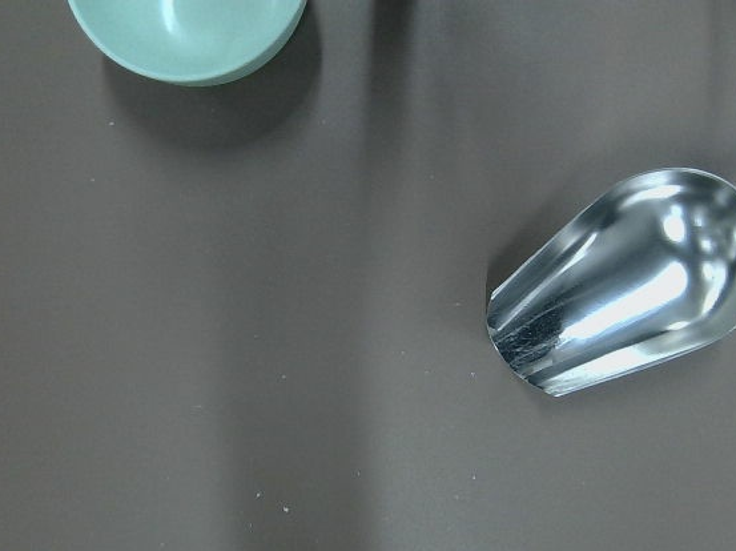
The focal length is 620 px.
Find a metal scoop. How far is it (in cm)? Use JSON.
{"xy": [659, 266], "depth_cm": 33.7}
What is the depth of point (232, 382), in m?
0.38
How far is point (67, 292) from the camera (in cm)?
38.5
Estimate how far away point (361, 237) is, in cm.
37.2
